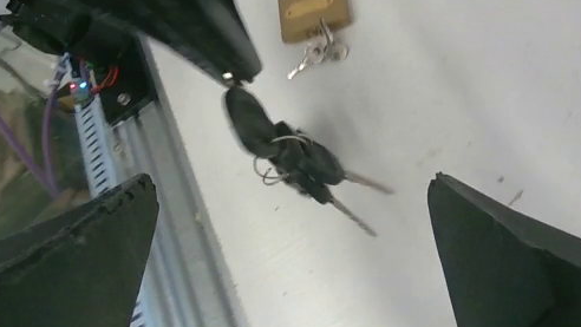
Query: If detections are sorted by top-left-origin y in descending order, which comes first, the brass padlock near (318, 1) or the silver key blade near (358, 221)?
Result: the silver key blade
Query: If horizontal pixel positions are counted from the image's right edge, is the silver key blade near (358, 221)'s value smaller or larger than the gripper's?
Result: smaller
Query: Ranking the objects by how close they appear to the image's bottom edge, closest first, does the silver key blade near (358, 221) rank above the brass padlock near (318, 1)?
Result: yes
